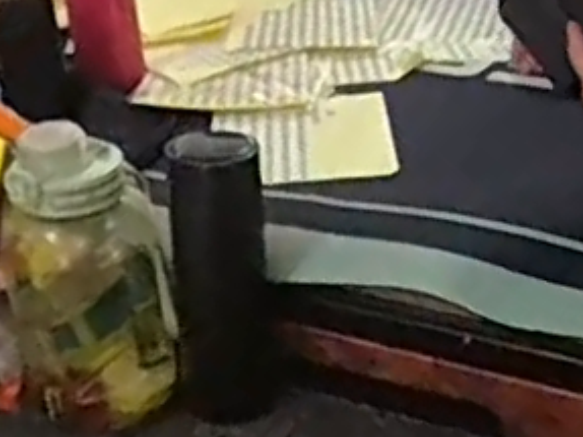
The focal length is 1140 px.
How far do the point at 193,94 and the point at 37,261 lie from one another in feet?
1.087

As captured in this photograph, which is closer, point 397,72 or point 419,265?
point 419,265

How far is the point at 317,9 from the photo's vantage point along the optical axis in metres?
1.287

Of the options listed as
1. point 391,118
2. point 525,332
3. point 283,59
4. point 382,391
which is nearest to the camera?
point 525,332

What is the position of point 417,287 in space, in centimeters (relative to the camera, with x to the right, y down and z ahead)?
(8.5, 4.7, 76.7)

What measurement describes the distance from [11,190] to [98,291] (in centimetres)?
11.4

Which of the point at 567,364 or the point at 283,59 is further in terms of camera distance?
the point at 283,59

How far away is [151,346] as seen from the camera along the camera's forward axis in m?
0.830

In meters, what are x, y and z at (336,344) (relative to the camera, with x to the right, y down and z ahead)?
(0.032, 0.091, 0.825)

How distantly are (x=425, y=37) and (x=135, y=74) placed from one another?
0.301 metres

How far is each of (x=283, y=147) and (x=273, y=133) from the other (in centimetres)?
2.3

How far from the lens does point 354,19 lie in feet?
4.124

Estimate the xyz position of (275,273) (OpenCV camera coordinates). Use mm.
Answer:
(-11, 39, 821)

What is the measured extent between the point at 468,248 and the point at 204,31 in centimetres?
54.8

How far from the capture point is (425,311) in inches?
30.43

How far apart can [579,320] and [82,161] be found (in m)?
0.346

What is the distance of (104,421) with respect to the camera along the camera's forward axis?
2.757ft

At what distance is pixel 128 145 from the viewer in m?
1.060

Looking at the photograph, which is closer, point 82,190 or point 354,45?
point 82,190

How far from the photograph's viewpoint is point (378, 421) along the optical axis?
0.819 metres

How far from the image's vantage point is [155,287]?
0.846m

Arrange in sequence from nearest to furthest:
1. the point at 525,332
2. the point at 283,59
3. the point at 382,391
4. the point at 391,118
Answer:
the point at 525,332, the point at 382,391, the point at 391,118, the point at 283,59

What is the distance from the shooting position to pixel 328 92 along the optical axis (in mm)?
1089
